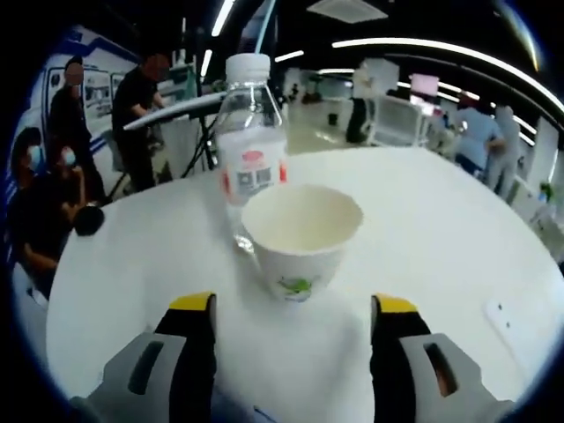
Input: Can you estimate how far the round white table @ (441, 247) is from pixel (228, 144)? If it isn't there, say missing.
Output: 27.6 cm
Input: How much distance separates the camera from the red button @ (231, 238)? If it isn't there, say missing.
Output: missing
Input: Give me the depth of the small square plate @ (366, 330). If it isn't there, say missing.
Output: missing
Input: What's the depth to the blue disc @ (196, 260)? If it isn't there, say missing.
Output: missing
